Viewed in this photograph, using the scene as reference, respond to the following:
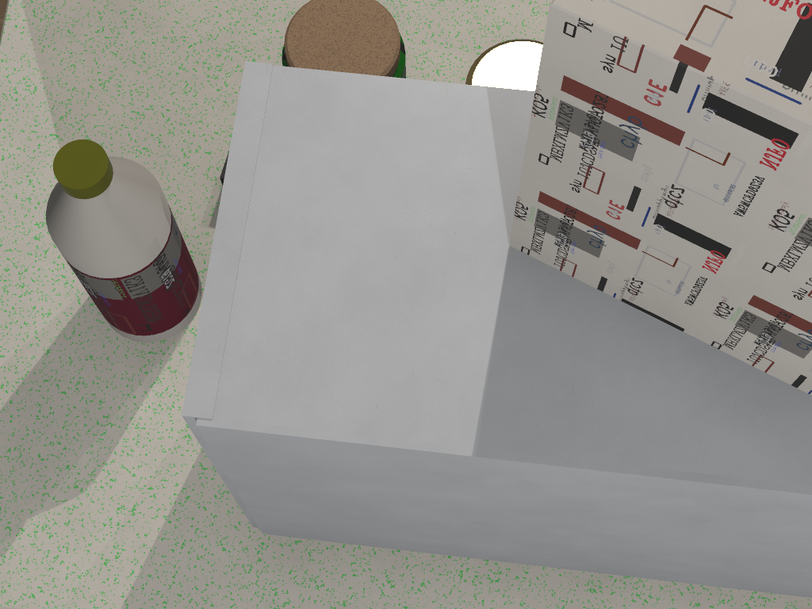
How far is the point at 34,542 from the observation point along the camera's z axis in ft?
2.830

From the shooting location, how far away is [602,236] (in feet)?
1.870

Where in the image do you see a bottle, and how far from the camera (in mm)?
[122, 243], 766 mm

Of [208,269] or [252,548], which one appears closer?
[208,269]

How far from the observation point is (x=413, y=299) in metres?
0.622

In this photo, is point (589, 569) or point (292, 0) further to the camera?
point (292, 0)

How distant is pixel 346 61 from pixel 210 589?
1.138ft

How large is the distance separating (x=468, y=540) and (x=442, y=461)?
19.9cm

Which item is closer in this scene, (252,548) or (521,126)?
(521,126)

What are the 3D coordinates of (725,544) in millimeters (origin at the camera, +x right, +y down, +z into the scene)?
(171, 128, 717)

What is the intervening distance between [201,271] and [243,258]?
302 mm

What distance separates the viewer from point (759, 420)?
602 mm

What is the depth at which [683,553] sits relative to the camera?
2.478 feet

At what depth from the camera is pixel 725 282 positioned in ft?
1.801

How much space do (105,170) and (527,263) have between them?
247 millimetres

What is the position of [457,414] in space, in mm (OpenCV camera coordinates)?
(23, 49, 604)

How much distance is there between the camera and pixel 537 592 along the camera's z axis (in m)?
0.849

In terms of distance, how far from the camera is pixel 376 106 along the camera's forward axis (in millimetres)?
657
